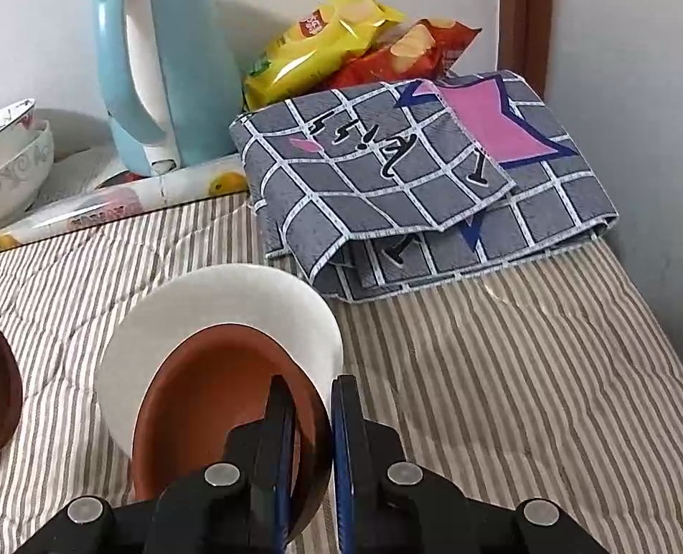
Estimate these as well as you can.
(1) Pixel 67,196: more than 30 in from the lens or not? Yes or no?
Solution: No.
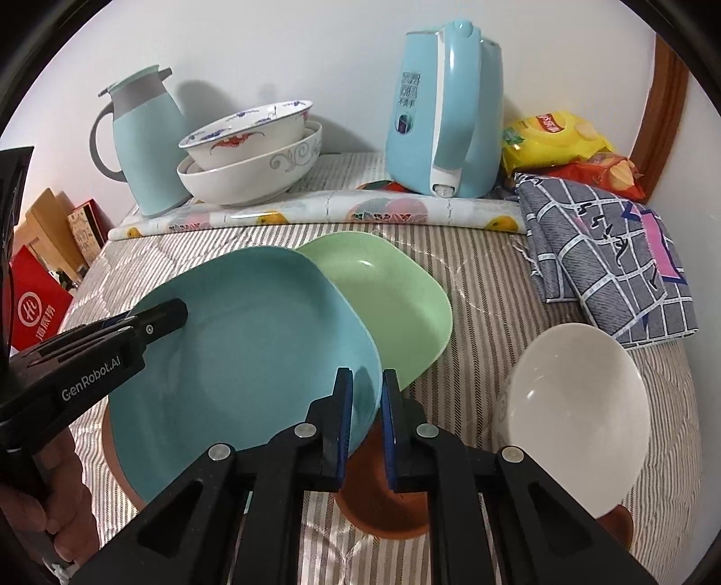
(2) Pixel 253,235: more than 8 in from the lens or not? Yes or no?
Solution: Yes.
